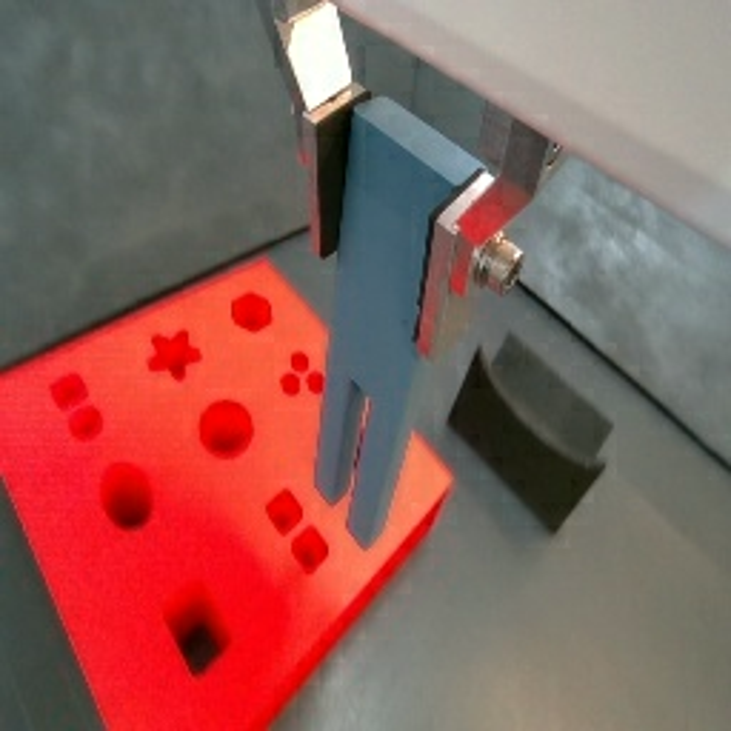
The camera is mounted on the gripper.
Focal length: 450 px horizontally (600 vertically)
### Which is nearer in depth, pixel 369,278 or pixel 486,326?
Pixel 369,278 sits closer.

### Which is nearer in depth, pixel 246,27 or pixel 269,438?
Pixel 269,438 sits closer.

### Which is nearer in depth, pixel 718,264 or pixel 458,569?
Pixel 458,569 sits closer.

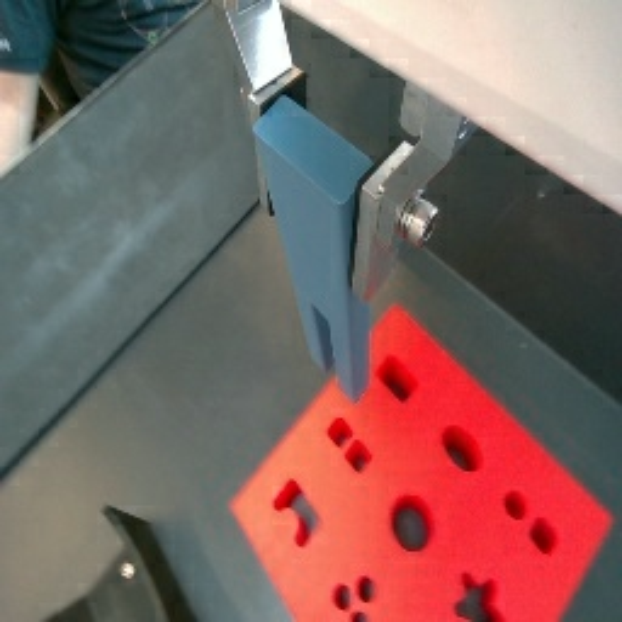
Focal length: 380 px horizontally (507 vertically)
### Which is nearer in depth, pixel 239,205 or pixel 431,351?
Pixel 431,351 sits closer.

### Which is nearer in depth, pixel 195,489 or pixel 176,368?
Pixel 195,489 sits closer.

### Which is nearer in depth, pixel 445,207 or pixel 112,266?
Pixel 445,207 sits closer.

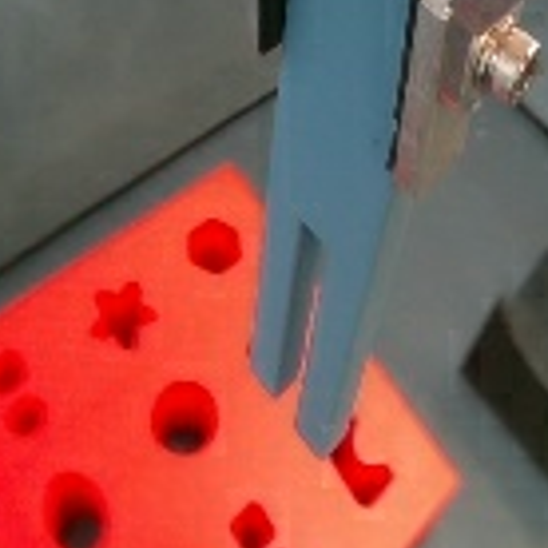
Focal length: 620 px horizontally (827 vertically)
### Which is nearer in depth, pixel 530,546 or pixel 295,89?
Pixel 295,89 sits closer.

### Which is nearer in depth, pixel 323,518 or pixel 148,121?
Pixel 323,518 sits closer.

